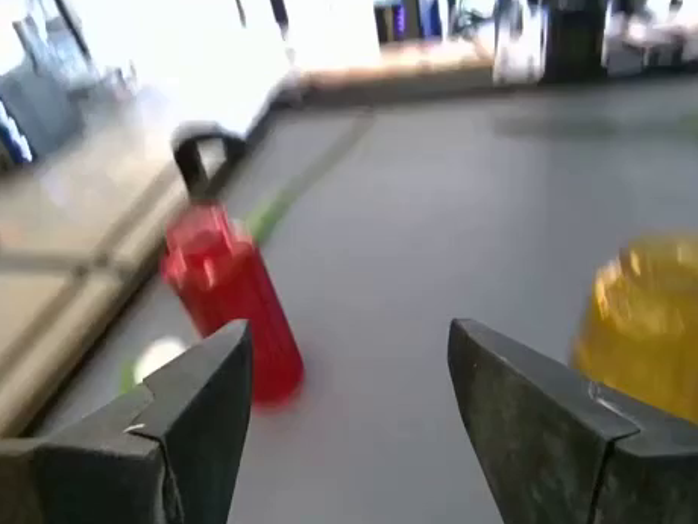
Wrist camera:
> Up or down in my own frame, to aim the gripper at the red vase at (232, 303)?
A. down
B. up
A
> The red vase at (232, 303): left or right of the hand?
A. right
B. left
B
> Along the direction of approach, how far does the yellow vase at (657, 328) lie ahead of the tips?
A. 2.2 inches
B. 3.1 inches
B
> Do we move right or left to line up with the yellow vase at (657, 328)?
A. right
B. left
A
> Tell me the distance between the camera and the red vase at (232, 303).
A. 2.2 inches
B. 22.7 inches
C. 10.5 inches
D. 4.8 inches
C
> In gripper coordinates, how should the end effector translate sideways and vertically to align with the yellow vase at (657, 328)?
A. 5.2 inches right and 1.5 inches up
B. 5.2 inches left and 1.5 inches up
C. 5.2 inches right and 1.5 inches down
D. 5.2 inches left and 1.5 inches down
C
